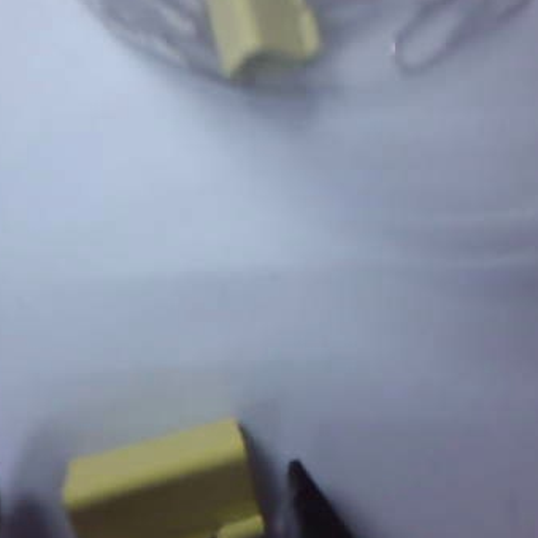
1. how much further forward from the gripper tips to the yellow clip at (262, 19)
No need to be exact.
Ignoring sideways offset, the yellow clip at (262, 19) is ahead of the fingertips along the gripper's pointing direction by 5cm.
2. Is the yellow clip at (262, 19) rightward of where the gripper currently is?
yes
